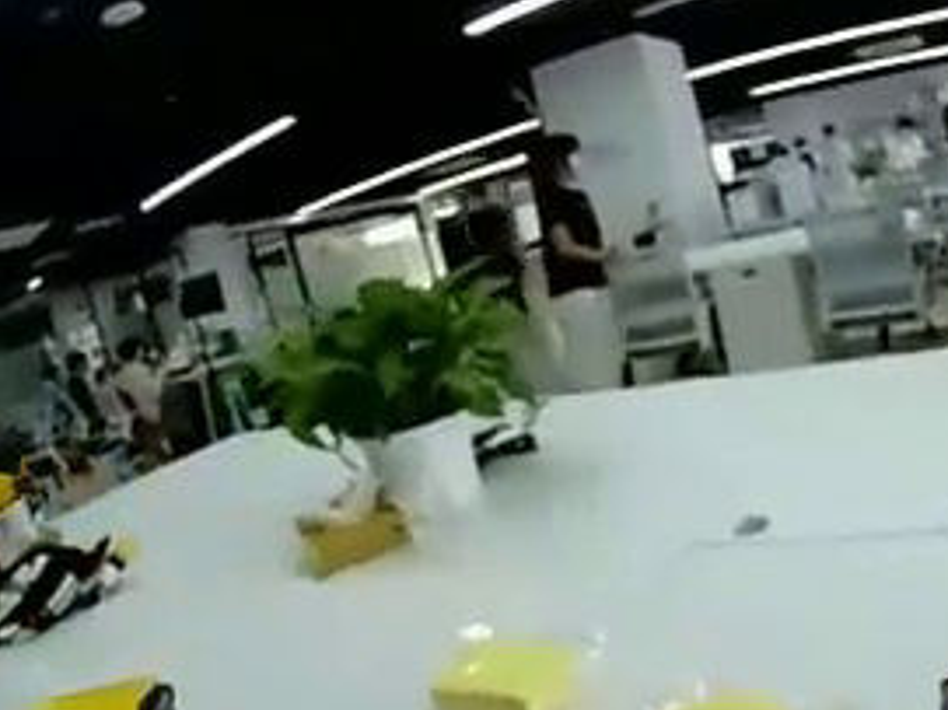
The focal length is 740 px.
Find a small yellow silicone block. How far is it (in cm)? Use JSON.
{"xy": [508, 687], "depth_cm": 46.9}
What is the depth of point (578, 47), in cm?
574.8
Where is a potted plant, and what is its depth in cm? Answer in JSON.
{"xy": [386, 379], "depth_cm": 83.0}
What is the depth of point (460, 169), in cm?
567.3
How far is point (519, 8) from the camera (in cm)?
420.1
